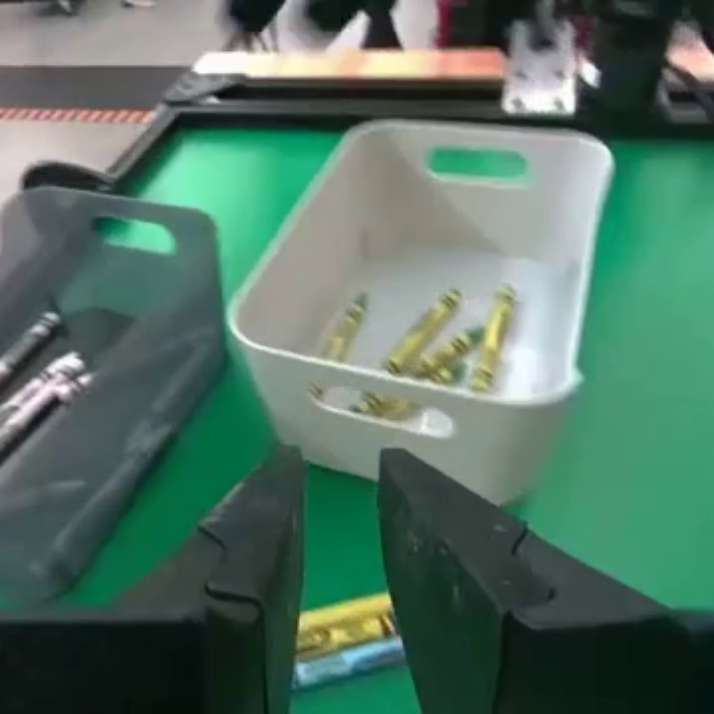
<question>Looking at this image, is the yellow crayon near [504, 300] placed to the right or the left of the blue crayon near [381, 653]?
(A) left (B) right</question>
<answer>B</answer>
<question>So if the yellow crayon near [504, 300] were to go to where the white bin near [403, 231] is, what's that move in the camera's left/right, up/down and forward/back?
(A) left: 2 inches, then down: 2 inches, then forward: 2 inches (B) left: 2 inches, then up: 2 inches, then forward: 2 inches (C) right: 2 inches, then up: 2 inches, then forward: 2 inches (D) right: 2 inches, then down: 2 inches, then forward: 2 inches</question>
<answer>B</answer>
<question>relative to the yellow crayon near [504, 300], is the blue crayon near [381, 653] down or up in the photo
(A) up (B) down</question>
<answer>B</answer>
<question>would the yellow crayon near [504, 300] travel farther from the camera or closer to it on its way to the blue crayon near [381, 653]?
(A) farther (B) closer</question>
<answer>B</answer>
